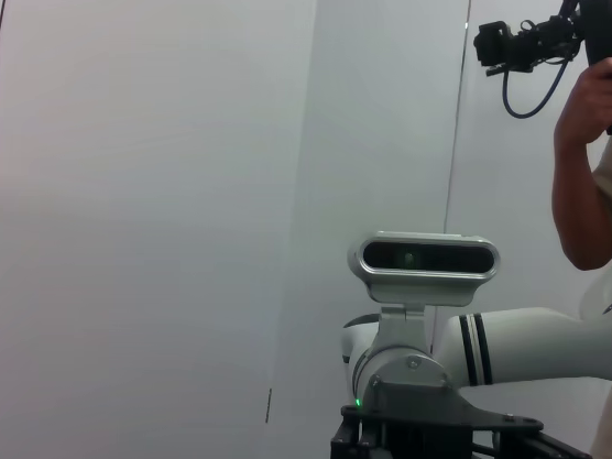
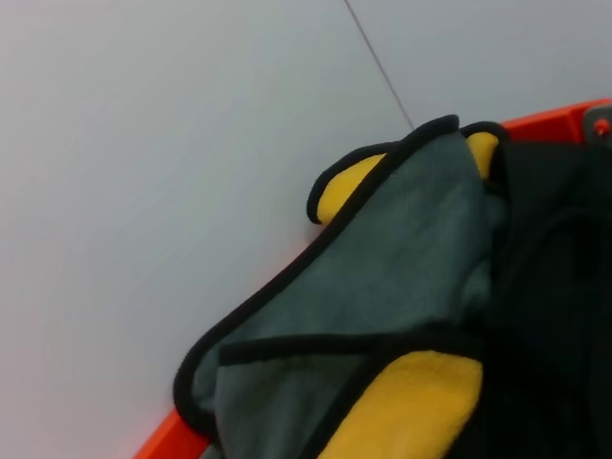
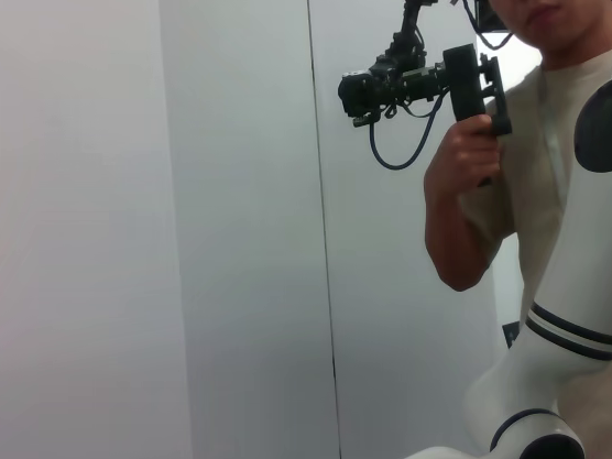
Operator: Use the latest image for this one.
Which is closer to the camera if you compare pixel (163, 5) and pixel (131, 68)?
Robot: pixel (131, 68)
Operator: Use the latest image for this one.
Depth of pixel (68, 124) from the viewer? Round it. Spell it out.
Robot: seventy-nine centimetres
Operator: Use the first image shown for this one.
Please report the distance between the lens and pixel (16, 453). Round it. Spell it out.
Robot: eighty-one centimetres
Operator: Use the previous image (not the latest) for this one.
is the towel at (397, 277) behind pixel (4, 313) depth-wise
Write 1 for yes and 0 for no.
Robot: 1
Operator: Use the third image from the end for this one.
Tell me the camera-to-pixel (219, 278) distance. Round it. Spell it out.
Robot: eighty-five centimetres
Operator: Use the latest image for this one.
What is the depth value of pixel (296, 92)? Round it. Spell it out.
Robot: one hundred forty-eight centimetres
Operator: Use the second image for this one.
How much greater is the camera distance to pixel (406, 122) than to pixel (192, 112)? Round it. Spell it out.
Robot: ten centimetres
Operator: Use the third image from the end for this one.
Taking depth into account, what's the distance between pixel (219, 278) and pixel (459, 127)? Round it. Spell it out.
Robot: eighty-four centimetres
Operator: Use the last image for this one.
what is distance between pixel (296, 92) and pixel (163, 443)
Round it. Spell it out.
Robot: eighty-eight centimetres
